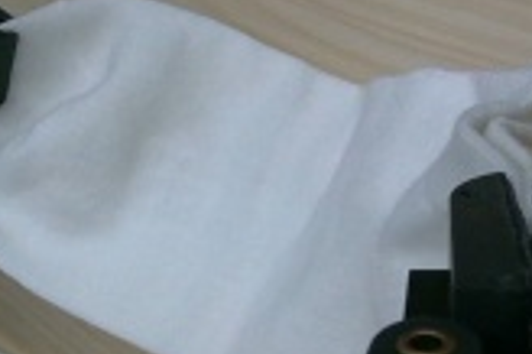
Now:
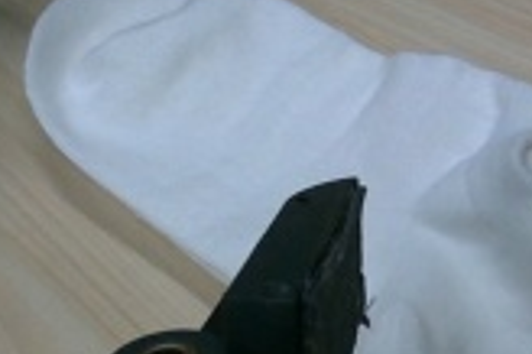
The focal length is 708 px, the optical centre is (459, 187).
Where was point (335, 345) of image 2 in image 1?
on the gripper
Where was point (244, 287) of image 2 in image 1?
on the gripper
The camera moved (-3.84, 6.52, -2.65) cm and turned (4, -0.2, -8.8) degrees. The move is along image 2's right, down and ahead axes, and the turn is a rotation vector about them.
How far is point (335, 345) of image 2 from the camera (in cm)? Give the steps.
In image 1: it moves with the camera, so can't triangulate
Depth ≈ 8.0 cm
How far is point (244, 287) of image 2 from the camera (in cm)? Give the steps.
In image 1: it moves with the camera, so can't triangulate
Depth ≈ 7.2 cm
